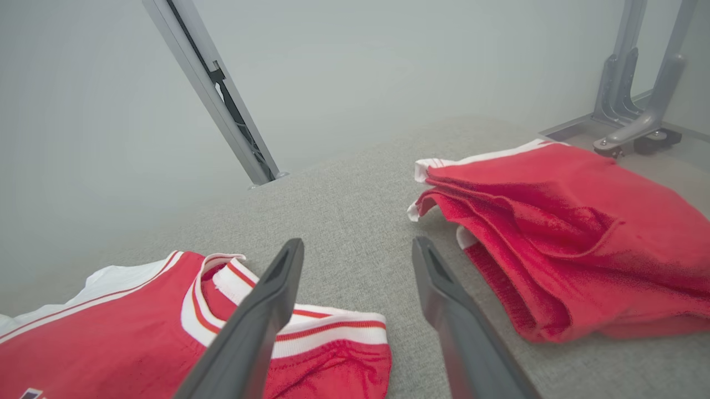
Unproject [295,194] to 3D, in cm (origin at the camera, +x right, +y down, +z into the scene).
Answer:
(-6.9, -3.2, 32.4)

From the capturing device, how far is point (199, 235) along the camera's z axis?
30.7cm

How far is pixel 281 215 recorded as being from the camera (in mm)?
290

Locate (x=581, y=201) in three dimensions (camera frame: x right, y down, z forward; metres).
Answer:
(0.096, -0.009, 0.113)

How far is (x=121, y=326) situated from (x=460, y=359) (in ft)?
0.673

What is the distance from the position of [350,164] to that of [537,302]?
10.80 inches

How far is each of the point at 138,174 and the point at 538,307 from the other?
740 mm

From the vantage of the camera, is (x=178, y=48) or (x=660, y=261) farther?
(x=178, y=48)

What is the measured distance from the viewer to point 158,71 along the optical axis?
0.501 m

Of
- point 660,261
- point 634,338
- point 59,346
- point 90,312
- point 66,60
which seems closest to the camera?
point 660,261

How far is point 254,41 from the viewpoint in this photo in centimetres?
51.6

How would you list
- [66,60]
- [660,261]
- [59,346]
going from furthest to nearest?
[66,60]
[59,346]
[660,261]

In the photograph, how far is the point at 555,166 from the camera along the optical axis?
0.586 feet

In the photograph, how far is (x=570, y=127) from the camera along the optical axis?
81.7 cm

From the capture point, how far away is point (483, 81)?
2.195ft

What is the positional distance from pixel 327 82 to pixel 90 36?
422 millimetres

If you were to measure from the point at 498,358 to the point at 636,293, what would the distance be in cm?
9.2

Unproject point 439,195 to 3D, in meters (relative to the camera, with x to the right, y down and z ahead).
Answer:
(0.050, -0.016, 0.161)

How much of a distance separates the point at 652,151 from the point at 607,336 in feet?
2.972

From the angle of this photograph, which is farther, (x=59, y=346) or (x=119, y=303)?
(x=119, y=303)

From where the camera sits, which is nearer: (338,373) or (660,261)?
(660,261)

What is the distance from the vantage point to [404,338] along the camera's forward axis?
0.155 meters

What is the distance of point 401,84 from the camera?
24.69 inches
